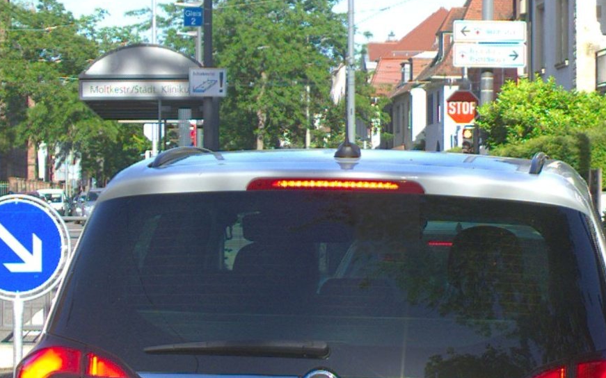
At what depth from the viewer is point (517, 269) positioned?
19.3 feet

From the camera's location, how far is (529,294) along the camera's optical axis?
5681 mm

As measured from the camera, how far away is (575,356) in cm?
592

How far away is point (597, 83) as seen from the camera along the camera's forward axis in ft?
220

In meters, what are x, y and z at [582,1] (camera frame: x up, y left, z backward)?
(5.48, -8.21, -70.04)

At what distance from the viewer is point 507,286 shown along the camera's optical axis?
5.90 meters

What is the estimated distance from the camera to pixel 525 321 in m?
5.88

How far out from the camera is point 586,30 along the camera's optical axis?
69.3m

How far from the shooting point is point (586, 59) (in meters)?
68.4

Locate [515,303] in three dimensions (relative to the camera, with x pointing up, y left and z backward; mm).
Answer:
(-279, -519, -5805)

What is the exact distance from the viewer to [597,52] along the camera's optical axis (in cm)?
6701
